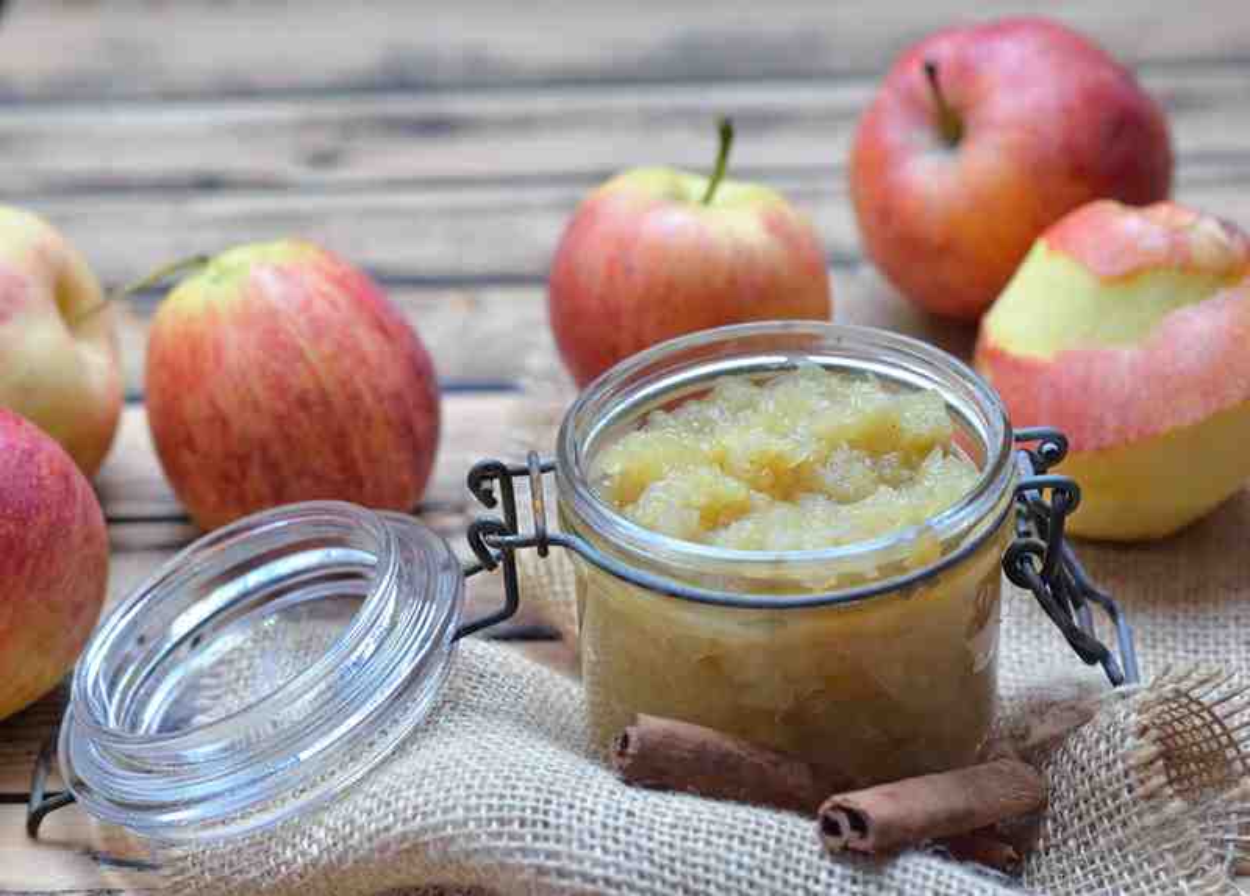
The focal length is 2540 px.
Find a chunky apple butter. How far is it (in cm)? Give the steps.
Pixel: (807, 505)
Opposite edges: (632, 427), (985, 737)
Apparent size = sqrt((985 - 632)^2 + (737 - 427)^2) = 470 px
Real size ≈ 8.5 cm
Distance from the camera = focal length * real size / apparent size = 2540 * 8.5 / 470 = 45.9 cm
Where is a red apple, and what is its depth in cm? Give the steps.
Pixel: (994, 154)
Opposite edges: (863, 238), (1128, 72)
Apparent size = sqrt((1128 - 863)^2 + (238 - 72)^2) = 313 px
Real size ≈ 7.9 cm
Distance from the camera = focal length * real size / apparent size = 2540 * 7.9 / 313 = 64.1 cm
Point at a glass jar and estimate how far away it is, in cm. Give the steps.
Pixel: (800, 613)
Opposite edges: (560, 441), (994, 691)
Apparent size = sqrt((994 - 560)^2 + (691 - 441)^2) = 501 px
Real size ≈ 9.0 cm
Distance from the camera = focal length * real size / apparent size = 2540 * 9.0 / 501 = 45.6 cm
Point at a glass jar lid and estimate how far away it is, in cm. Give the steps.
Pixel: (260, 671)
Opposite edges: (72, 790), (450, 549)
Apparent size = sqrt((450 - 72)^2 + (790 - 549)^2) = 448 px
Real size ≈ 8.7 cm
Distance from the camera = focal length * real size / apparent size = 2540 * 8.7 / 448 = 49.3 cm
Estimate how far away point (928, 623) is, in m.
0.45
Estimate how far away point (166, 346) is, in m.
0.58
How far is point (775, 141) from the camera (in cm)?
78.6
